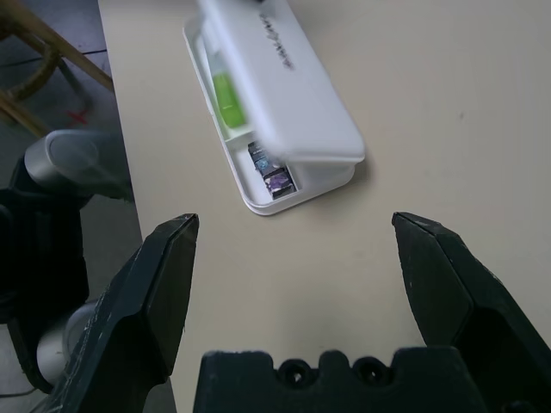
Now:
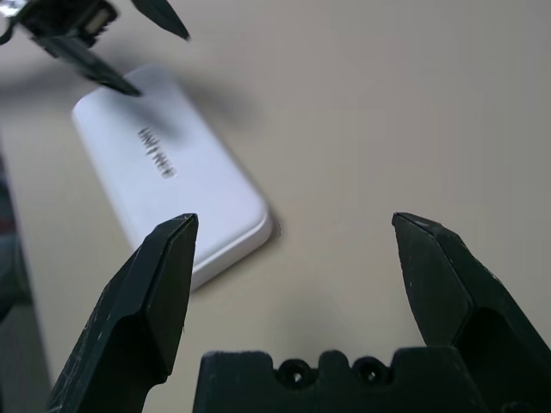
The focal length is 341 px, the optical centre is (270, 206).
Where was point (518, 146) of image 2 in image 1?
out of view
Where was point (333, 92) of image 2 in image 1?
[450, 38]
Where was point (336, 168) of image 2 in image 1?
[435, 122]
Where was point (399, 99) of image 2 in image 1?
[524, 58]
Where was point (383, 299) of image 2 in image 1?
hidden
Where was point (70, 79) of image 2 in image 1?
out of view
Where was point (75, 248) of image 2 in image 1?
[174, 152]
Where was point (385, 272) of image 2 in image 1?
[462, 233]
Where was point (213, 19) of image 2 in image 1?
out of view
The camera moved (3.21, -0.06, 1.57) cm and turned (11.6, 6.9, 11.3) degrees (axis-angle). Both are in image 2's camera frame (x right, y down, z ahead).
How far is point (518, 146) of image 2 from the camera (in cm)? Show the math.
In image 1: out of view, so can't triangulate
Depth by eye ≈ 24.6 cm
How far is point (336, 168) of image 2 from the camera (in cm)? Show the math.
In image 1: (435, 122)
Lens distortion: small
Without the rotation = (435, 122) rotated by (-11.6, -6.9, -11.3) degrees = (371, 170)
Shift in x = 371 − 336 = 35 px
Pixels from centre = 371 − 270 = 101 px
Depth = (focal length × move right − pixels from centre × move ahead) / shift = (341 × 3.21 − 101 × 1.57) / 35 = (1094.61 − 158.57) / 35 = 936.04 / 35 = 26.7 cm
